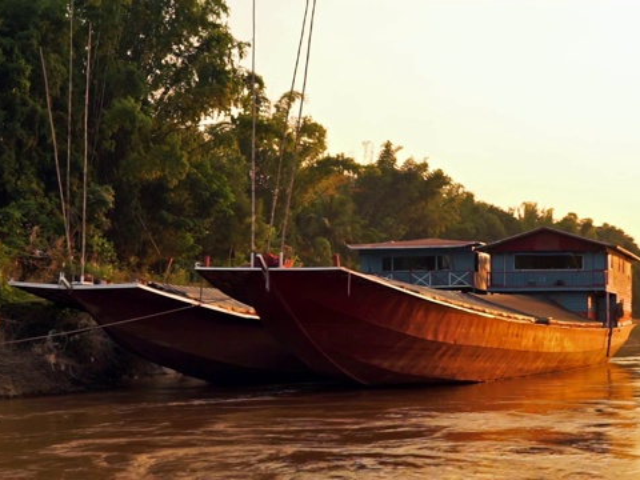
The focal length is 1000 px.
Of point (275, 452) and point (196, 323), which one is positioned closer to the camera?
point (275, 452)

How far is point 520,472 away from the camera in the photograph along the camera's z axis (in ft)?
36.1

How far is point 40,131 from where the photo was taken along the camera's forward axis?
1274 inches

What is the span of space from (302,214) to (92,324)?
1540 inches

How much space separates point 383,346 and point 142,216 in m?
19.5

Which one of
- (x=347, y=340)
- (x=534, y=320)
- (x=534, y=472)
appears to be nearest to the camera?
(x=534, y=472)

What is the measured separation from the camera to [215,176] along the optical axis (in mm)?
40124

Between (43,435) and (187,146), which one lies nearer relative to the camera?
(43,435)

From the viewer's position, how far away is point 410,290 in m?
20.5

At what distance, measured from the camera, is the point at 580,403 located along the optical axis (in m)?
19.0

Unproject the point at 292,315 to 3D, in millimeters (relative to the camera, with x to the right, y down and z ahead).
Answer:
(-525, 1447, 19153)

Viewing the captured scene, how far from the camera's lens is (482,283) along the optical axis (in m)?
30.6

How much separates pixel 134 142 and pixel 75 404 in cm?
1851

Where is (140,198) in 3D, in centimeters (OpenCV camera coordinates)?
(-693, -162, 3848)

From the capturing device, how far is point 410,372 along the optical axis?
21047 millimetres

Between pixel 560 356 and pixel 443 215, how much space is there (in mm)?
46709

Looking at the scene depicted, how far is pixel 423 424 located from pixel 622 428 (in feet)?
9.60

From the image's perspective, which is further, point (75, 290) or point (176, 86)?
point (176, 86)

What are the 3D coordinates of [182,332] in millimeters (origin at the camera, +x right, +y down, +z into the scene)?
(-3021, 2028, 21805)

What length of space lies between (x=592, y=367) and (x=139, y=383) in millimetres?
15910

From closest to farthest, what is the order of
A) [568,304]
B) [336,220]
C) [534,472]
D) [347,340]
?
[534,472]
[347,340]
[568,304]
[336,220]

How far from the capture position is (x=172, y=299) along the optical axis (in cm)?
2066

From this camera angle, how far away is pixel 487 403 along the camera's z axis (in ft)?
61.2
